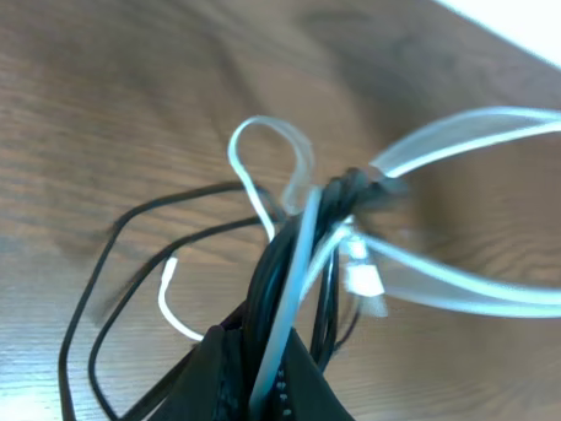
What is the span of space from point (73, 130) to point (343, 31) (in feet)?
0.98

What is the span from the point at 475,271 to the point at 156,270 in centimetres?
41.6

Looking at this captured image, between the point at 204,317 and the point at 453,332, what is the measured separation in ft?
1.08

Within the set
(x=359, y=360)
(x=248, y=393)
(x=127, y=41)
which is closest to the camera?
(x=248, y=393)

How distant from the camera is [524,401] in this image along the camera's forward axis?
0.58 metres

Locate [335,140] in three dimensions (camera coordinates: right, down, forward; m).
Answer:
(0.056, -0.073, 0.418)

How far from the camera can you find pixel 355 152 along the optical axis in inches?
17.01

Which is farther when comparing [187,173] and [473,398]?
[473,398]

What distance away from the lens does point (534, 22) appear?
58.2cm

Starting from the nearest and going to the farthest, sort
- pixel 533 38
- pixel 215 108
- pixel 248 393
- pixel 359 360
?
pixel 248 393, pixel 215 108, pixel 359 360, pixel 533 38

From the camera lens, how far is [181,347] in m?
0.32

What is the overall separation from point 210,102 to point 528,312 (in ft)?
1.77

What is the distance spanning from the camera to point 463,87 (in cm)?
54.3

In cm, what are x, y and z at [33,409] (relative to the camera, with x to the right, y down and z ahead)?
(-17.0, 13.7, 26.1)

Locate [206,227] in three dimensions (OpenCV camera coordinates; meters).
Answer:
(-0.063, 0.015, 0.337)

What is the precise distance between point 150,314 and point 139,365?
39 mm

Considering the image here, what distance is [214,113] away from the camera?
13.63 inches

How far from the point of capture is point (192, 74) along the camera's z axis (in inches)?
13.25

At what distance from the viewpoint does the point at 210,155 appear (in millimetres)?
342

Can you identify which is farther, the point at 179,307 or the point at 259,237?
the point at 259,237

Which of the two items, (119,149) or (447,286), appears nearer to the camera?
(119,149)

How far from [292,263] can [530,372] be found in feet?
2.11

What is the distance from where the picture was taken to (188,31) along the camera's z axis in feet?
1.11
